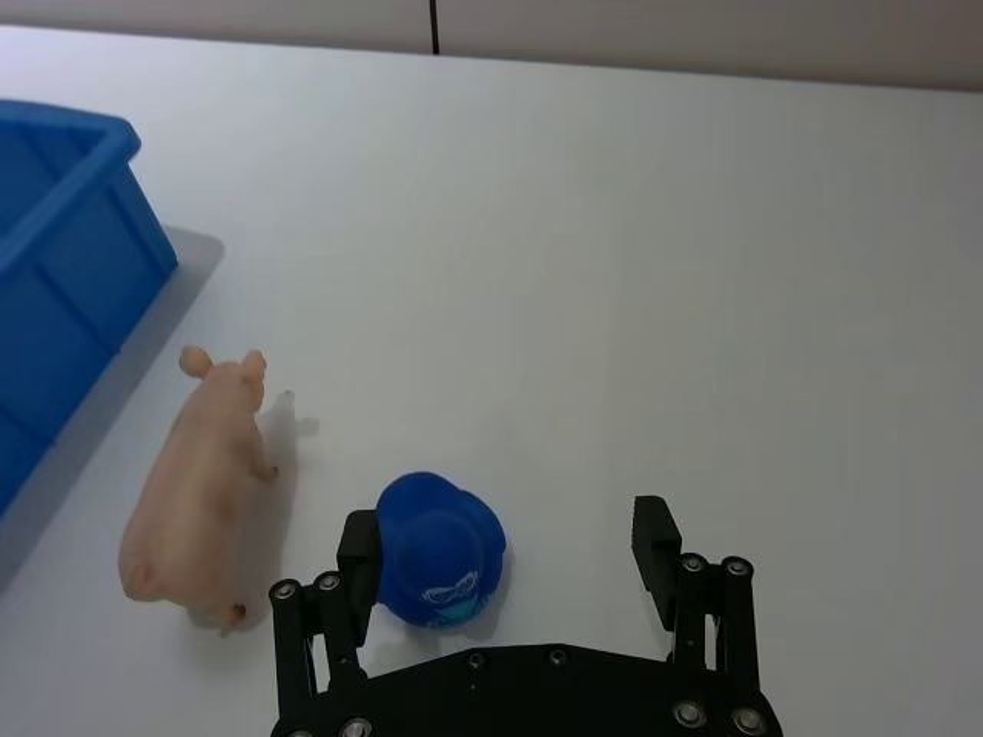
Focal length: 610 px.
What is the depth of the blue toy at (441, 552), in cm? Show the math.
Actual size ≈ 4.6 cm
Edges: (440, 476), (442, 626)
Apparent size = √((442 − 440)² + (626 − 476)²) = 150 px
Distance = focal length × actual size / apparent size = 610 × 4.6 / 150 = 18.7 cm
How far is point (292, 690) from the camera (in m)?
0.12
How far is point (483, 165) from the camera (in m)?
0.35
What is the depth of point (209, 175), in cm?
34.5
